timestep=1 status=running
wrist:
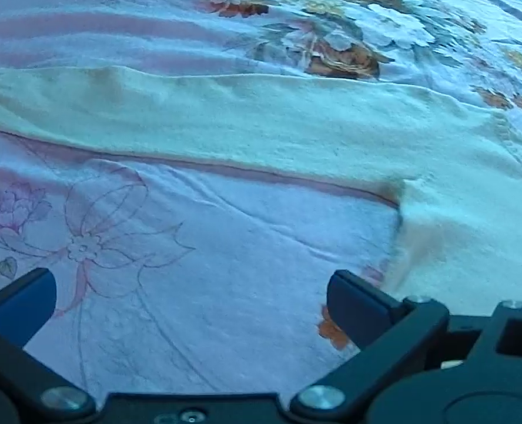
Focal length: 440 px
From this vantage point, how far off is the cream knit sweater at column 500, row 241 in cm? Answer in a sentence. Measured from the camera, the cream knit sweater at column 500, row 241 is 31.8 centimetres away.
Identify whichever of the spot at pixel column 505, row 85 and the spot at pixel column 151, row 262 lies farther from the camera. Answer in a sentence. Between the spot at pixel column 151, row 262 and the spot at pixel column 505, row 85, the one that lies farther from the camera is the spot at pixel column 505, row 85.
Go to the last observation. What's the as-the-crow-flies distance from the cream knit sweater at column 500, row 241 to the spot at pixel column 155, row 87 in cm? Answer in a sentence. The distance of the cream knit sweater at column 500, row 241 from the spot at pixel column 155, row 87 is about 33.1 centimetres.
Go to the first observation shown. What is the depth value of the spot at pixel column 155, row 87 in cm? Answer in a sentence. From the look of it, the spot at pixel column 155, row 87 is 38.3 centimetres from the camera.
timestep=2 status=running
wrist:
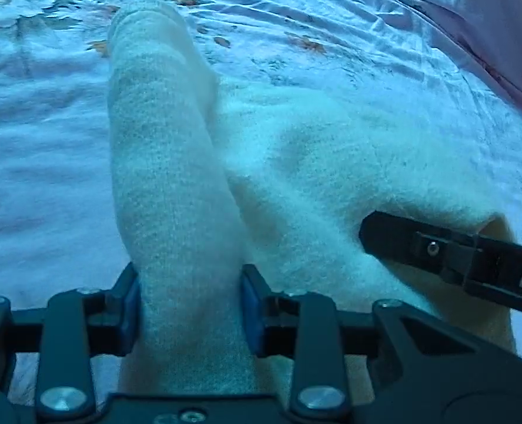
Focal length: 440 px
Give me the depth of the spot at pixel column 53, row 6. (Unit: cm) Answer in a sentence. The depth of the spot at pixel column 53, row 6 is 43.5 centimetres.
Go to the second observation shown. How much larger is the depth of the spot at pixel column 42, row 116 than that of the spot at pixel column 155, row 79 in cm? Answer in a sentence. The range offset of the spot at pixel column 42, row 116 beyond the spot at pixel column 155, row 79 is 15.8 centimetres.
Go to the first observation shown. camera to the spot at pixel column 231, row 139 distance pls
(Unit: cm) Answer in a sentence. The spot at pixel column 231, row 139 appears at a camera distance of 35.7 centimetres.
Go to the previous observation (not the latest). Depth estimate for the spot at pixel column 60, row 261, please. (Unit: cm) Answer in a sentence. The camera sees the spot at pixel column 60, row 261 at a depth of 25.7 centimetres.
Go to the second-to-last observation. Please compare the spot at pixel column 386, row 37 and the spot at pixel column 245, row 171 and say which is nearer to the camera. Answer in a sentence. Comparing the spot at pixel column 386, row 37 and the spot at pixel column 245, row 171, the smaller distance from the camera belongs to the spot at pixel column 245, row 171.
